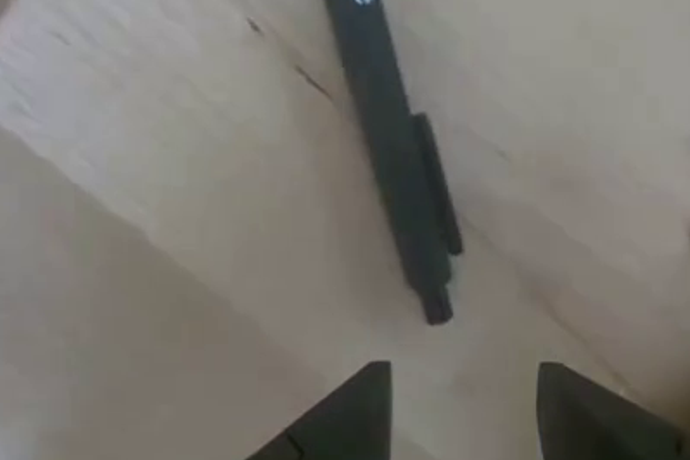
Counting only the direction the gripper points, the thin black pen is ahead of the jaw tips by 1.8 centimetres.
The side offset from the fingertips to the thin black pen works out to 1.7 centimetres to the left.
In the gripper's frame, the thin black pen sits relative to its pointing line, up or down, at 4.4 centimetres up.
